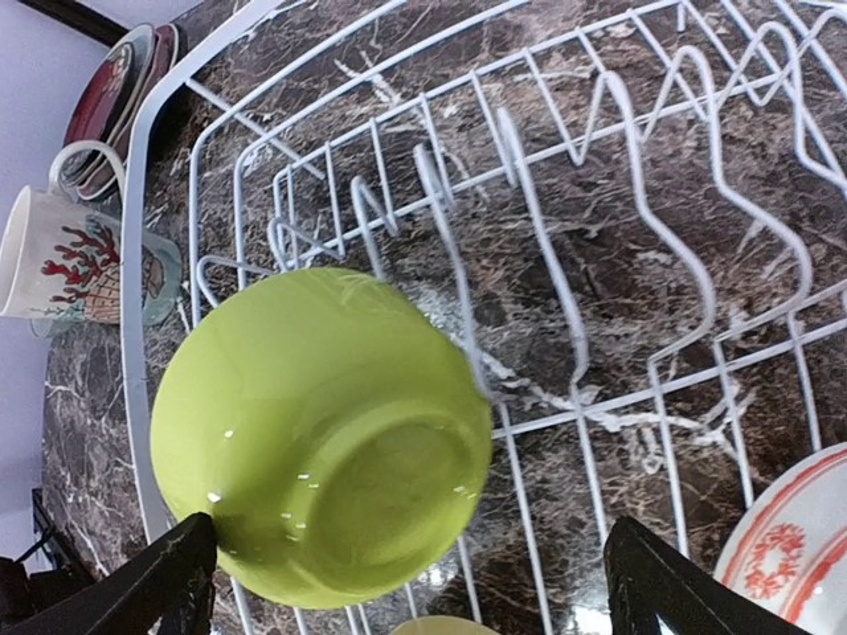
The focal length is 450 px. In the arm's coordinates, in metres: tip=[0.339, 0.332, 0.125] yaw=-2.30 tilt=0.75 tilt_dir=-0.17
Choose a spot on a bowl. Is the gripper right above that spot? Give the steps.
Bowl: pixel (322, 422)
Going straight down, the gripper lands at: (524, 470)
Gap right in the picture ≈ -0.018 m
Gap up in the picture ≈ 0.029 m
Picture right, in the arm's axes = (cos(yaw), sin(yaw)) = (cos(-2.30), sin(-2.30)) = (-0.666, -0.746)
Picture up, in the arm's axes = (-sin(yaw), cos(yaw)) = (0.746, -0.666)
Move = gap right × picture right + gap up × picture up = -0.018 × (-0.666, -0.746) + 0.029 × (0.746, -0.666) = (0.034, -0.006) m
Target = tip + move = (0.339, 0.332) + (0.034, -0.006) = (0.373, 0.326) m
Length of the move = √(0.034² + (-0.006)²) = 0.035 m
Lined up (within 0.02 m)? 0.035 ≥ 0.02, so no
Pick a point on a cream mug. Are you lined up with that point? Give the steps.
Cream mug: pixel (60, 248)
Going straight down, the gripper lands at: (524, 470)
Gap right in the picture ≈ -0.257 m
Gap up in the picture ≈ 0.120 m
Picture right, in the arm's axes = (cos(yaw), sin(yaw)) = (cos(-2.30), sin(-2.30)) = (-0.666, -0.746)
Picture up, in the arm's axes = (-sin(yaw), cos(yaw)) = (0.746, -0.666)
Move = gap right × picture right + gap up × picture up = -0.257 × (-0.666, -0.746) + 0.120 × (0.746, -0.666) = (0.261, 0.112) m
Target = tip + move = (0.339, 0.332) + (0.261, 0.112) = (0.600, 0.444) m
Length of the move = √(0.261² + 0.112²) = 0.284 m
Lined up (within 0.02 m)? 0.284 ≥ 0.02, so no
